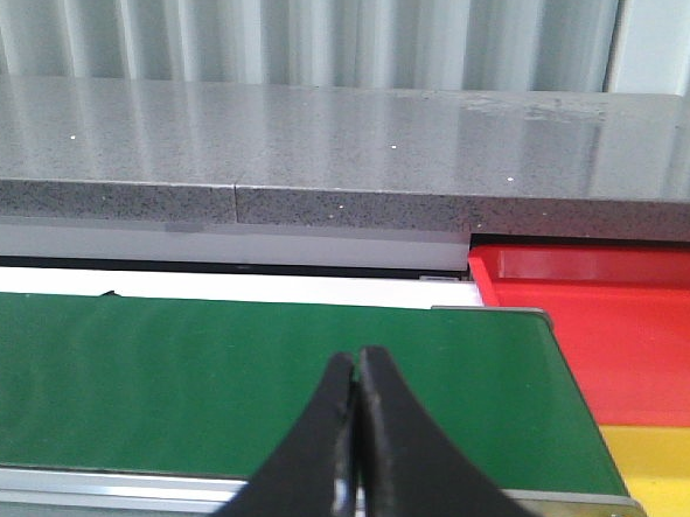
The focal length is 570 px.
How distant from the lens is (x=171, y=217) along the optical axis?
1.791 ft

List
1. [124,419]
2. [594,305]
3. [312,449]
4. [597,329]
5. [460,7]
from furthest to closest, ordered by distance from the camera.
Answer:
1. [460,7]
2. [594,305]
3. [597,329]
4. [124,419]
5. [312,449]

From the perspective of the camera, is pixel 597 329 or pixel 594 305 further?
pixel 594 305

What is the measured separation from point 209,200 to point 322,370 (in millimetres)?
268

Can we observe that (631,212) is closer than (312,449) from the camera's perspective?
No

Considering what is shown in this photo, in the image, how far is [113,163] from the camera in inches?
22.84

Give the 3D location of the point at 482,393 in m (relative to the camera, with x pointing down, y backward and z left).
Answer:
(0.071, -0.306, -0.073)

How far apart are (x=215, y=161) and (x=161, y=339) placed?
0.286 metres

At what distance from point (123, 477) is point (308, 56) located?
808 mm

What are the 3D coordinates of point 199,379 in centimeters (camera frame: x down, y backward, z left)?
(6.5, -31.5, 7.9)

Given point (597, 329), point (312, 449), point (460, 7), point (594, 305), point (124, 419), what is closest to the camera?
point (312, 449)

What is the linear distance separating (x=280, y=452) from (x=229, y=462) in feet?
0.659

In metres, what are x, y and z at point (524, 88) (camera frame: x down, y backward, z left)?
(-0.283, -0.944, -0.298)

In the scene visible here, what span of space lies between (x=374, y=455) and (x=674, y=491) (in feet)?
1.074

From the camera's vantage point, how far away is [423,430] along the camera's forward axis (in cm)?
8.2

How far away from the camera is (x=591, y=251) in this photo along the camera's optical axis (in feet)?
1.763

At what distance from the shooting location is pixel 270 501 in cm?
6.7

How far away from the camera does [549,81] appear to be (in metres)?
0.938

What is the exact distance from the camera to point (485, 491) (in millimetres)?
67

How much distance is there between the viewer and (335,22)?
36.62 inches

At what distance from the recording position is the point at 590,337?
47.5 centimetres

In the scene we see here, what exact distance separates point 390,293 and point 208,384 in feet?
0.869
